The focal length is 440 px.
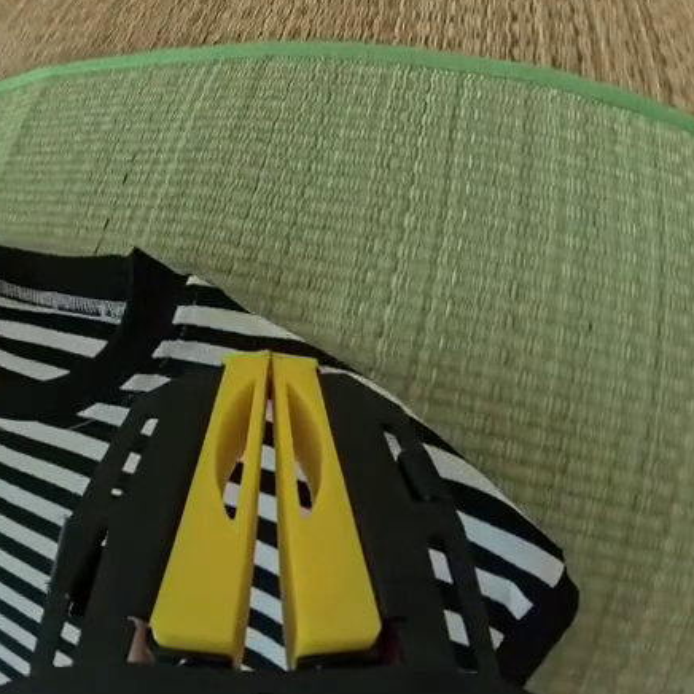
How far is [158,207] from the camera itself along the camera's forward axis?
23.6 cm

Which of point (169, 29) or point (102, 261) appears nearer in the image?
point (102, 261)

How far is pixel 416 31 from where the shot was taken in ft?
0.830

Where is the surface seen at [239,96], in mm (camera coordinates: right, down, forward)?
(-62, -158, 250)

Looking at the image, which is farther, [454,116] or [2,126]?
[2,126]

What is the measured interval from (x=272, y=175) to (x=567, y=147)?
0.540ft

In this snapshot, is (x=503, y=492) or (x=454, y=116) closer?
(x=503, y=492)

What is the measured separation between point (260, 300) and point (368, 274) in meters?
0.054

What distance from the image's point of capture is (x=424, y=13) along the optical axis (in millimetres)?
256

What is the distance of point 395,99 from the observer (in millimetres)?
239

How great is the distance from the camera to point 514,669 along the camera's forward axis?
148 mm

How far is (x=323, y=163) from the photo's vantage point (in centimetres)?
23.3

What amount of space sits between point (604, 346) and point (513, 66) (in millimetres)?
174

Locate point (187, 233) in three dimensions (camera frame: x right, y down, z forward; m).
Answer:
(-0.086, -0.064, 0.229)

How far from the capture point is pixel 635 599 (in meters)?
0.167

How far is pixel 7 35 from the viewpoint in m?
0.329

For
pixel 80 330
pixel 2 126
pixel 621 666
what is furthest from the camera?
pixel 2 126

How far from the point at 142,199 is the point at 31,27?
0.335 meters

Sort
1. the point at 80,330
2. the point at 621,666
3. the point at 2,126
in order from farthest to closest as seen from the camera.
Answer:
the point at 2,126, the point at 80,330, the point at 621,666

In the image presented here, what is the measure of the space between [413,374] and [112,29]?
376 millimetres

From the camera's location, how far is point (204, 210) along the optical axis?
23.1cm

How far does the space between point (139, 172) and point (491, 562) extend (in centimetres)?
28.2

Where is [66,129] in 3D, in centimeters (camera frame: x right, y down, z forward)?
(-20.1, -16.7, 26.6)
